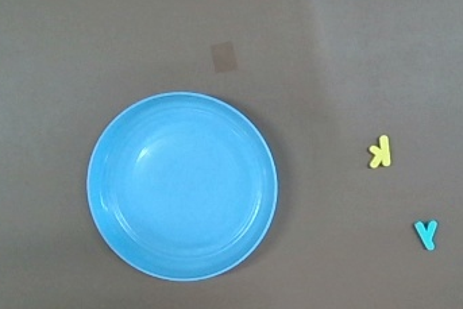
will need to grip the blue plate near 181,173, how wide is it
19.6 centimetres

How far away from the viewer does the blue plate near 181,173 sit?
Somewhere near 56.1 centimetres.

